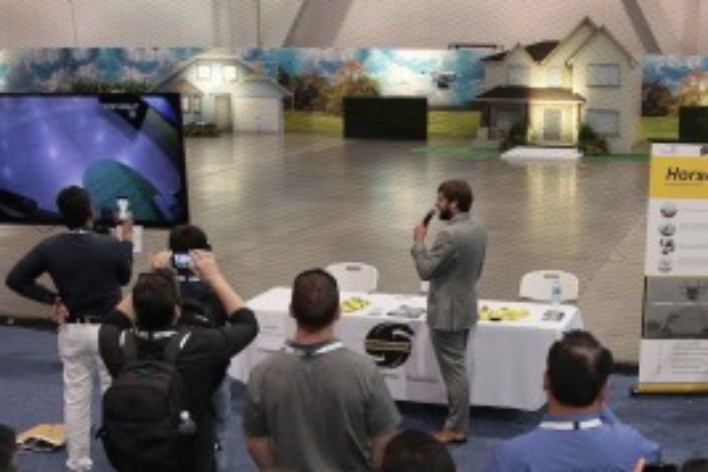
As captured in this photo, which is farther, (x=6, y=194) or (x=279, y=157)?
(x=279, y=157)

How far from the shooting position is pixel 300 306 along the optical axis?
14.9ft

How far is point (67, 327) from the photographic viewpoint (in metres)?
7.64

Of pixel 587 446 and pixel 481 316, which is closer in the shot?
pixel 587 446

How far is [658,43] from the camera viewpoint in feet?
90.4

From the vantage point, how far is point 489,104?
91.5 ft

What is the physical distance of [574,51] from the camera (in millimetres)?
26693

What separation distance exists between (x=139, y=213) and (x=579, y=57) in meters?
18.0

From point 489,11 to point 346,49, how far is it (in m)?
3.73

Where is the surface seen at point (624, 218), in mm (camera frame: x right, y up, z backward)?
(4016, 277, -17008)

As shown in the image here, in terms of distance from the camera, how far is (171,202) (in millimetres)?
10365

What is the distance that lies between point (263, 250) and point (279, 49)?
16.1 meters

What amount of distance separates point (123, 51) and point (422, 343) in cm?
2355

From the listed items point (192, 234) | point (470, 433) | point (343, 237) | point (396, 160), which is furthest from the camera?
point (396, 160)

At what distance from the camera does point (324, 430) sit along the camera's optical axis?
4593 millimetres

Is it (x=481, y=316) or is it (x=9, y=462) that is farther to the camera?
(x=481, y=316)

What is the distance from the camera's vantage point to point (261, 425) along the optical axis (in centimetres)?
468

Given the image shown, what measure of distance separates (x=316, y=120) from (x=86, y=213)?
22.6 metres

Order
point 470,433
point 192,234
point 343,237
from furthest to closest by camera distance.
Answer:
1. point 343,237
2. point 470,433
3. point 192,234

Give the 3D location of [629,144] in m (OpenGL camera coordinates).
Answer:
(6.35, 2.14, -26.48)

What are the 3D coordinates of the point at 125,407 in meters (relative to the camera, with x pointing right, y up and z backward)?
(-0.90, -0.69, -4.75)

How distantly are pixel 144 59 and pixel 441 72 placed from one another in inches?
298

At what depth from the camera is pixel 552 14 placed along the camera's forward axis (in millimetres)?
28924
